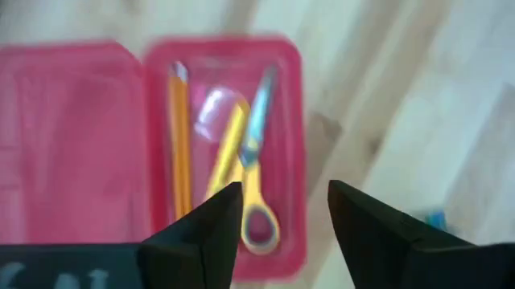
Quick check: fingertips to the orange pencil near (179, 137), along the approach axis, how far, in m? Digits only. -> 0.147
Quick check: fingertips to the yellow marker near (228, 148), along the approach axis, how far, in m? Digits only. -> 0.142
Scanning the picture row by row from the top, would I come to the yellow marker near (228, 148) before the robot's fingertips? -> yes
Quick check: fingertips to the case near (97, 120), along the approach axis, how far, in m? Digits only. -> 0.151
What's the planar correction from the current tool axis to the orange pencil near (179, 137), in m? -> left: 0.090; down: 0.023
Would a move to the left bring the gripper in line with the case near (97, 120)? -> yes
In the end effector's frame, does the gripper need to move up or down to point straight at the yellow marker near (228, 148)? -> down
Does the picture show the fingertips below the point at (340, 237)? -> no
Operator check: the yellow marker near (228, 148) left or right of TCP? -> left
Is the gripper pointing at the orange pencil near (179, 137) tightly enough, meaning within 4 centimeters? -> no
